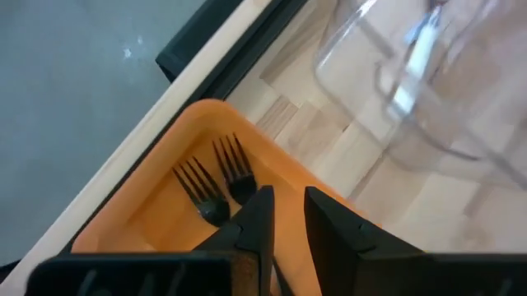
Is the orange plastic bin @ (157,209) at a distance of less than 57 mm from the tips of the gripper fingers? no
